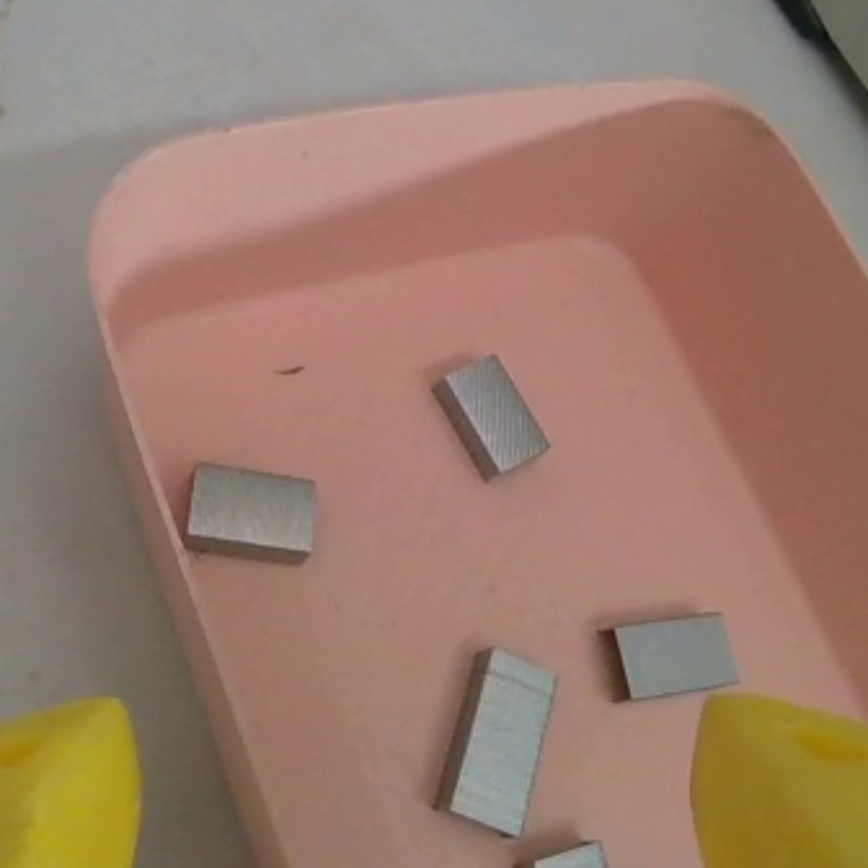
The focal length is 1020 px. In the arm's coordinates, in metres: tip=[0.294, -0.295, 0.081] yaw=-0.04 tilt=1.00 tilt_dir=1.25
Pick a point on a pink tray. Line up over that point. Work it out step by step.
Pink tray: at (424, 140)
Going straight down, the gripper lands at: (255, 805)
Gap right in the image ~ 0.013 m
Gap up in the image ~ 0.095 m
Image right, in the arm's axes = (cos(yaw), sin(yaw)) = (cos(-0.04), sin(-0.04)) = (0.999, -0.040)
Image up, in the arm's axes = (-sin(yaw), cos(yaw)) = (0.040, 0.999)
Move = gap right * image right + gap up * image up = 0.013 * (0.999, -0.040) + 0.095 * (0.040, 0.999) = (0.017, 0.094) m
Goal = tip + move = (0.294, -0.295) + (0.017, 0.094) = (0.311, -0.201) m
Length of the move = sqrt(0.017**2 + 0.094**2) = 0.096 m
Lined up to begin with (within 0.02 m)? 0.096 >= 0.02, so no
